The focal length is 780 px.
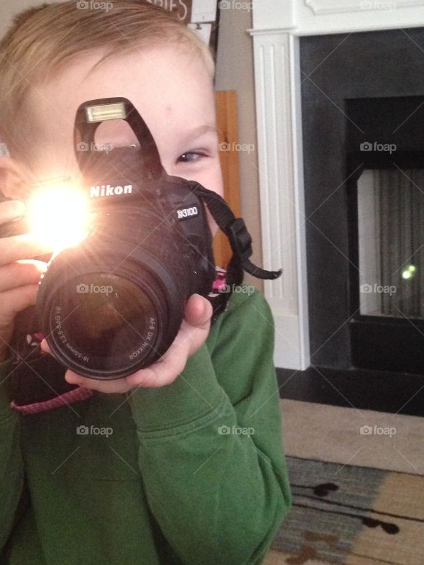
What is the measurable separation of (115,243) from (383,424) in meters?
1.64

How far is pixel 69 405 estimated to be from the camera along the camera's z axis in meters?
0.63

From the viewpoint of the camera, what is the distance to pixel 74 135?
54cm

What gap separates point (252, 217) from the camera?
7.65ft

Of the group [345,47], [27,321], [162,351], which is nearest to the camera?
[162,351]

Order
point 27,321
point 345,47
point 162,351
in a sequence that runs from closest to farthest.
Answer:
1. point 162,351
2. point 27,321
3. point 345,47

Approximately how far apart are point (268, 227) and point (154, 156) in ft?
5.64

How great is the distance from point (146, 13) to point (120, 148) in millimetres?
167

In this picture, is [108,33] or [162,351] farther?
[108,33]

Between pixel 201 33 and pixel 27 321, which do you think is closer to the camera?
pixel 27 321

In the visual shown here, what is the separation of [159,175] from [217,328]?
0.16 m

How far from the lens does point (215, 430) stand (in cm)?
53

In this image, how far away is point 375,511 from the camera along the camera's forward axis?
1.57 meters

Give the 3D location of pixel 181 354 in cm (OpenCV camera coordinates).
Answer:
(-2, 5, 50)

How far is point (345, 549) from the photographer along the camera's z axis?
4.78ft

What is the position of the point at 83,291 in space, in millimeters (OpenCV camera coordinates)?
(-76, 5, 462)

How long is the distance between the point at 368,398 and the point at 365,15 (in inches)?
40.2

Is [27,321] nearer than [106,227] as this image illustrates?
No

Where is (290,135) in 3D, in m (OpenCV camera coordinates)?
(0.22, -0.41, 2.16)

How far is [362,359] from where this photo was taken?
7.42 ft

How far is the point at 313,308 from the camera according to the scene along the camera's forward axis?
2266mm

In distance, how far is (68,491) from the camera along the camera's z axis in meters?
0.62
